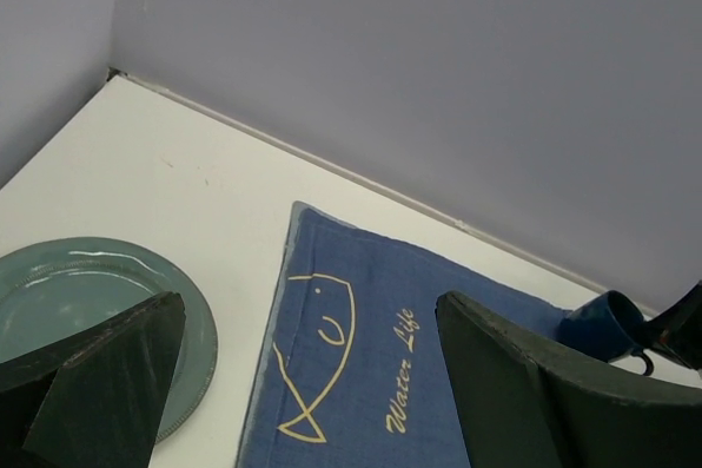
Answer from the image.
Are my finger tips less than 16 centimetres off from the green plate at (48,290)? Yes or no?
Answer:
no
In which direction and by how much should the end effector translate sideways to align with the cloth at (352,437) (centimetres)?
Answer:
Just about 3.0 centimetres right.
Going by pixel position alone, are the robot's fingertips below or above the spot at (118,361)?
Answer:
In the image, the robot's fingertips are above the spot at (118,361).
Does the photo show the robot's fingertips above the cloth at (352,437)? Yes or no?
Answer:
Yes.
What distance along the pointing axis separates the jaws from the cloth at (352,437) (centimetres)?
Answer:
Approximately 5.7 centimetres.
